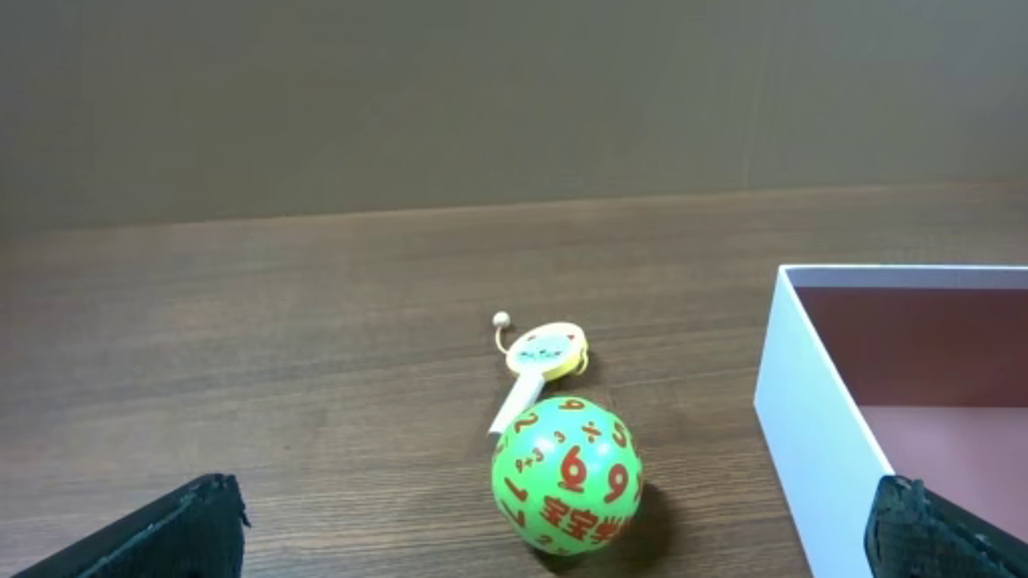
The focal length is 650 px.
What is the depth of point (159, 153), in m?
0.568
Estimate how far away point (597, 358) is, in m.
0.416
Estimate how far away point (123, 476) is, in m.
0.331
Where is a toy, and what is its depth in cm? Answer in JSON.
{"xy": [565, 462], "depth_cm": 25.7}
